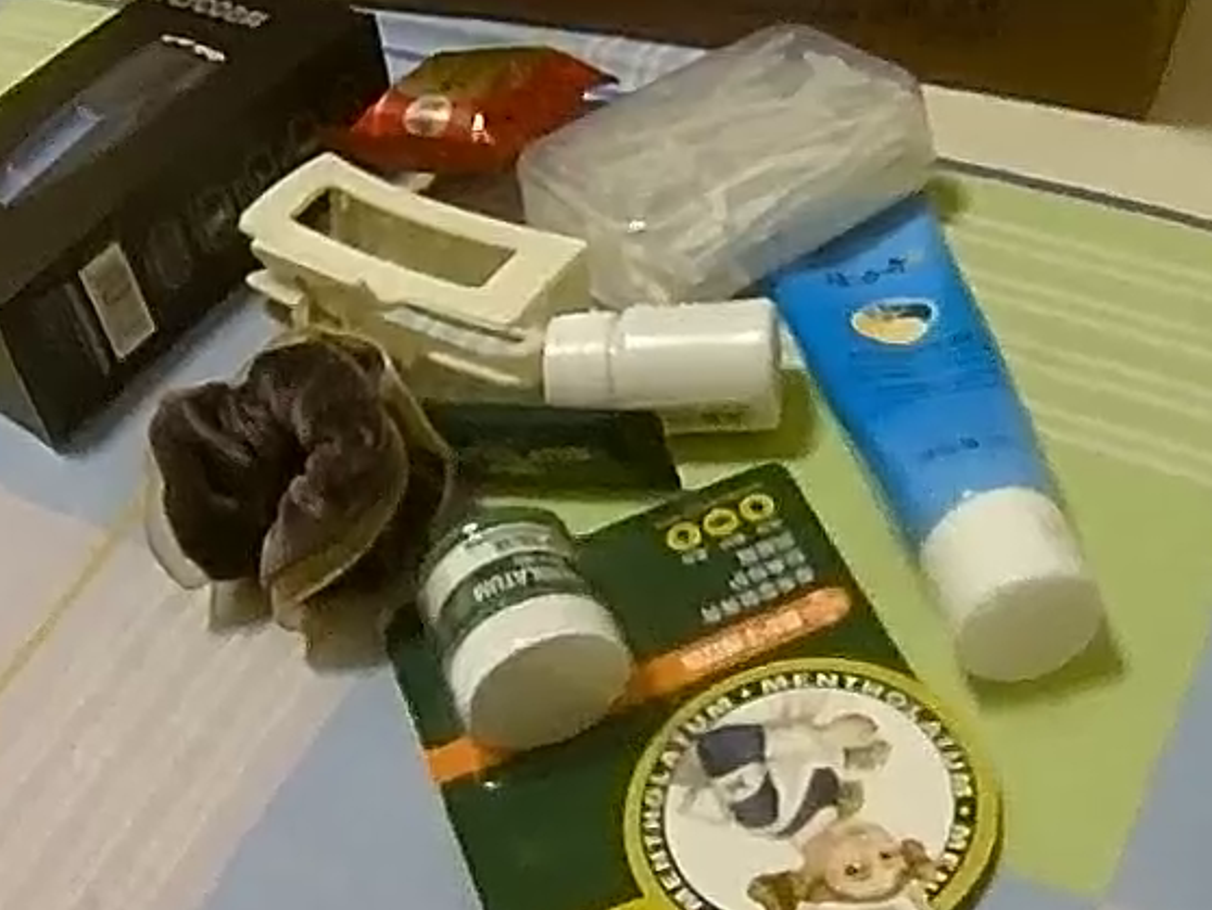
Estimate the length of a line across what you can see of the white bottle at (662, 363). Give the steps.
True size: about 4.8 cm
Edge pixels: (541, 363), (780, 363)
Size in pixels = 780 - 541 = 239 px
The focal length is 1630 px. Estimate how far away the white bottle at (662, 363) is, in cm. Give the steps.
Depth = focal length * true size / size in pixels = 1630 * 4.8 / 239 = 32.7 cm
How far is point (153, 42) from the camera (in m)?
0.376
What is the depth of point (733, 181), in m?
0.346
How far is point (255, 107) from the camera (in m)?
0.357
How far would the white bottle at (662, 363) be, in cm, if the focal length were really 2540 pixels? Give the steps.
Depth = focal length * true size / size in pixels = 2540 * 4.8 / 239 = 51.0 cm
